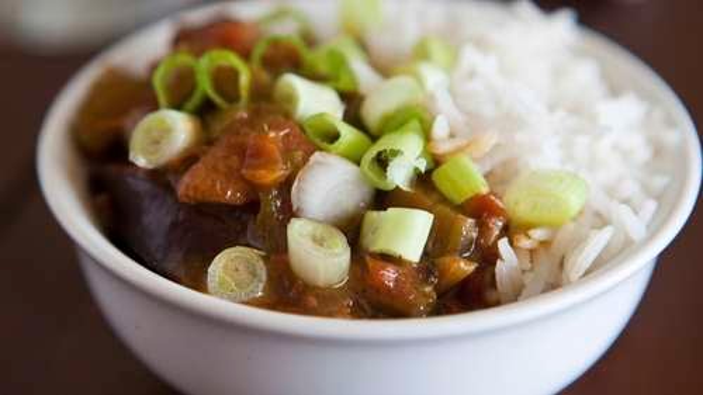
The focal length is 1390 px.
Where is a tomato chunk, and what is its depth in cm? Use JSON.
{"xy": [218, 37], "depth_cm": 33.1}
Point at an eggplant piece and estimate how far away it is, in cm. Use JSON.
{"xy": [168, 222], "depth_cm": 29.0}
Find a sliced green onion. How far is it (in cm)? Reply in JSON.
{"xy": [546, 198], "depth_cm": 28.0}
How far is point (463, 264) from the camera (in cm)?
27.3
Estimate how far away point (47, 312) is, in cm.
31.9
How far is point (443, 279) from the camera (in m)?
0.273
